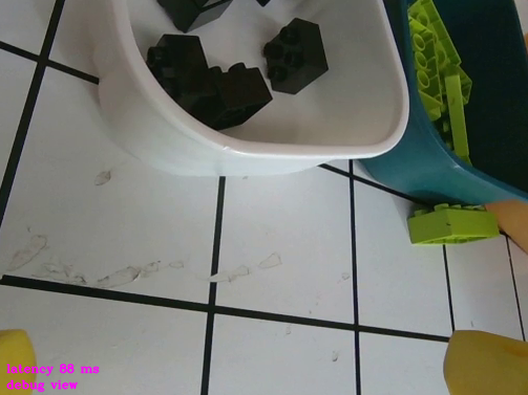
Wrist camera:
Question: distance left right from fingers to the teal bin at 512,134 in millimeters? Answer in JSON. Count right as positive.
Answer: {"right_mm": 222}

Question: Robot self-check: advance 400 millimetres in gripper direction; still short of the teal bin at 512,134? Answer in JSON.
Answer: {"estimate": false}

